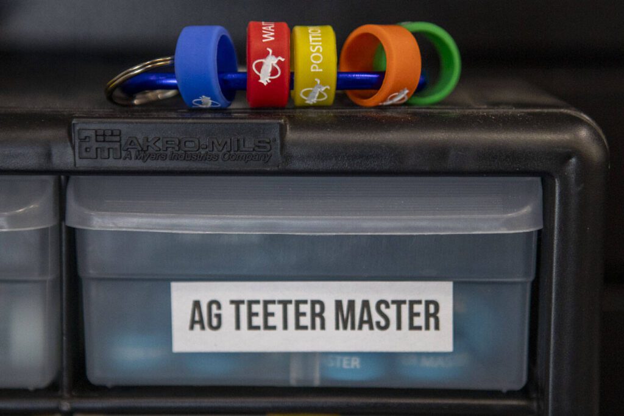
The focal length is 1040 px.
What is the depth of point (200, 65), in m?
0.25
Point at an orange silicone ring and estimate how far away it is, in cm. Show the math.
Pixel: (394, 66)
Edge pixels: (364, 25), (403, 102)
Apparent size = √((403 - 364)² + (102 - 25)²) = 86 px
Real size ≈ 2.2 cm
Distance = focal length × real size / apparent size = 1040 × 2.2 / 86 = 26.6 cm
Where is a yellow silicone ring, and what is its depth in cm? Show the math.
Pixel: (314, 65)
Edge pixels: (312, 26), (314, 105)
Apparent size = √((314 - 312)² + (105 - 26)²) = 79 px
Real size ≈ 2.0 cm
Distance = focal length × real size / apparent size = 1040 × 2.0 / 79 = 26.3 cm
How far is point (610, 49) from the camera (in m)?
0.34
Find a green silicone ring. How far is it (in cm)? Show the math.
Pixel: (445, 62)
Edge pixels: (419, 22), (443, 98)
Apparent size = √((443 - 419)² + (98 - 22)²) = 80 px
Real size ≈ 2.1 cm
Distance = focal length × real size / apparent size = 1040 × 2.1 / 80 = 27.3 cm
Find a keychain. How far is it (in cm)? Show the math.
Pixel: (275, 67)
Edge pixels: (108, 84), (457, 54)
Apparent size = √((457 - 108)² + (84 - 54)²) = 350 px
Real size ≈ 8.7 cm
Distance = focal length × real size / apparent size = 1040 × 8.7 / 350 = 25.9 cm
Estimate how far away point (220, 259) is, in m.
0.26
